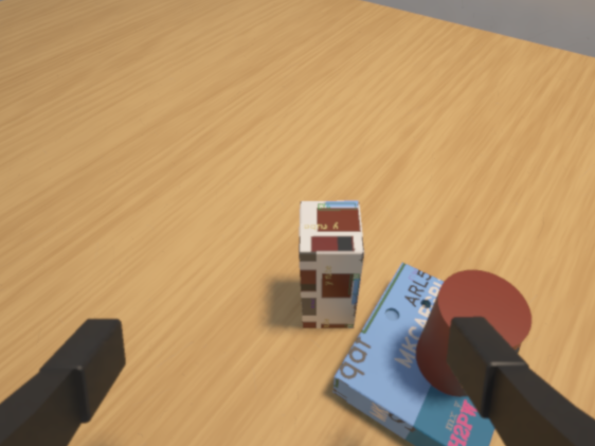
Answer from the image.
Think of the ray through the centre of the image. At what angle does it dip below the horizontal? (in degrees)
49°.

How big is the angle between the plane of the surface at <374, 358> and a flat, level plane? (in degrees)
0°.

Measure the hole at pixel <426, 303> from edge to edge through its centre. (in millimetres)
6 mm.

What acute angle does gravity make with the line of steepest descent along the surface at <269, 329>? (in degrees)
90°.

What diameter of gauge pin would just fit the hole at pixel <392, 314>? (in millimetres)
8 mm.

